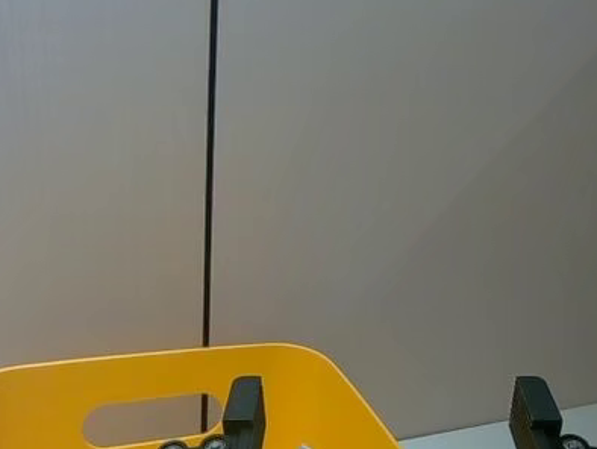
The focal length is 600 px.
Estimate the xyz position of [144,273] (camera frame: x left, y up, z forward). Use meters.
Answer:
(0.091, -0.030, 0.364)

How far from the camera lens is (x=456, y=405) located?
478mm

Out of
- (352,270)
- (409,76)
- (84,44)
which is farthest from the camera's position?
(352,270)

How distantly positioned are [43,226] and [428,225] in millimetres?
242

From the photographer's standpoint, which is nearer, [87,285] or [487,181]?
[87,285]

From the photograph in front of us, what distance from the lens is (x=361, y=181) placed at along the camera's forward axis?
0.389 metres

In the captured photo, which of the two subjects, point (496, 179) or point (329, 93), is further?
point (496, 179)

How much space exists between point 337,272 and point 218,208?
0.093 m

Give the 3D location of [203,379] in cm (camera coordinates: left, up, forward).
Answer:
(5.7, -9.4, 35.9)

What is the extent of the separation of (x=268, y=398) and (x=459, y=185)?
0.194 meters

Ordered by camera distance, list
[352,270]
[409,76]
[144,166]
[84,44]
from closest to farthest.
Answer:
1. [84,44]
2. [144,166]
3. [409,76]
4. [352,270]

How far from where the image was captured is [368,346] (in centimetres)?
43.1

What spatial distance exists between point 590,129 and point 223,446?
0.391 metres

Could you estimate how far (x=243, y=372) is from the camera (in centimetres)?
36.6

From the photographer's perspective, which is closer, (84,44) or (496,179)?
(84,44)

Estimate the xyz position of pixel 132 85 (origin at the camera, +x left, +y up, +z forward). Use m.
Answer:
(0.087, 0.073, 0.332)

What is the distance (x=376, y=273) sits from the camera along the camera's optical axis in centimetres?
41.4

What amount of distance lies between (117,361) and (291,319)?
0.118 meters

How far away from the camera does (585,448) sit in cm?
13.6

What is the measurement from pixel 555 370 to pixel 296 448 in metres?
0.262

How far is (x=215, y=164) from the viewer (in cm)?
35.8

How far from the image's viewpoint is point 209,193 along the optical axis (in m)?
0.362

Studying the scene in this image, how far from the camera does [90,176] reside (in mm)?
339
